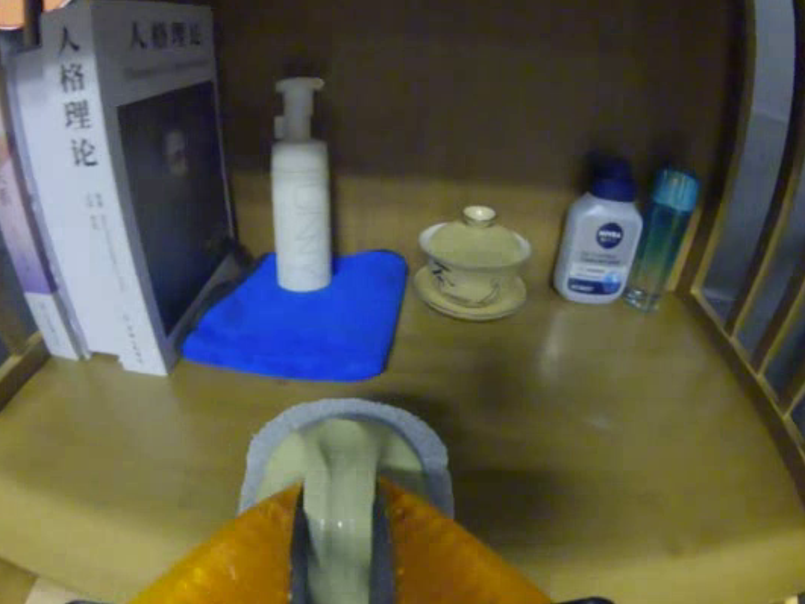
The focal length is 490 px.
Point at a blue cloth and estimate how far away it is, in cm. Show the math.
Pixel: (294, 336)
Edges: (202, 315), (397, 315)
Apparent span = 397 - 202 = 195 px
Physical span: about 13.2 cm
Depth = focal length * physical span / apparent span = 490 * 13.2 / 195 = 33.2 cm
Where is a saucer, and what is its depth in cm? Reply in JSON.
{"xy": [510, 298], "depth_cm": 34.9}
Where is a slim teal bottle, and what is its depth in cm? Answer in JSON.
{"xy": [672, 202], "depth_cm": 30.4}
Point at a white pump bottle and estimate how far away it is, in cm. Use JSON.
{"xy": [302, 172], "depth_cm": 34.3}
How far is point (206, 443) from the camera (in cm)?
25.0
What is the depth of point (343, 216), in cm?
40.1
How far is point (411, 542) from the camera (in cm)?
10.2
